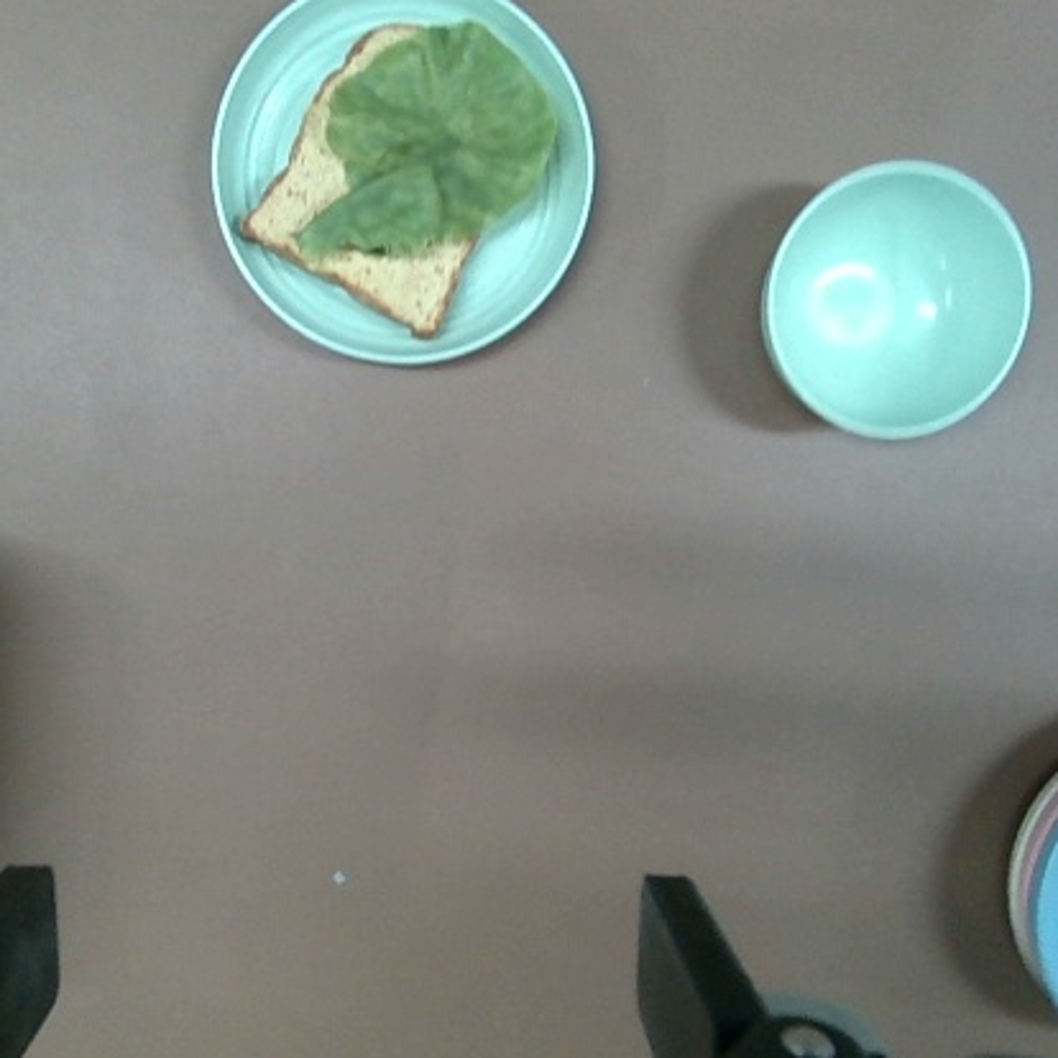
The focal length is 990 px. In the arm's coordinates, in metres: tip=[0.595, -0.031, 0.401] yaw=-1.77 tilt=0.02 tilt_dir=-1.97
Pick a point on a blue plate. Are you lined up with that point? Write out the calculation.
Blue plate: at (520, 261)
Where the gripper would land: (384, 601)
Error right in the picture ≈ 0.077 m
Error up in the picture ≈ 0.184 m
Picture right, in the arm's axes = (cos(yaw), sin(yaw)) = (cos(-1.77), sin(-1.77)) = (-0.198, -0.980)
Picture up, in the arm's axes = (-sin(yaw), cos(yaw)) = (0.980, -0.198)
Move = error right × picture right + error up × picture up = 0.077 × (-0.198, -0.980) + 0.184 × (0.980, -0.198) = (0.165, -0.112) m
Target = tip + move = (0.595, -0.031) + (0.165, -0.112) = (0.760, -0.143) m
Distance to move = √(0.165² + (-0.112)²) = 0.199 m
Lined up (within 0.02 m)? 0.199 ≥ 0.02, so no
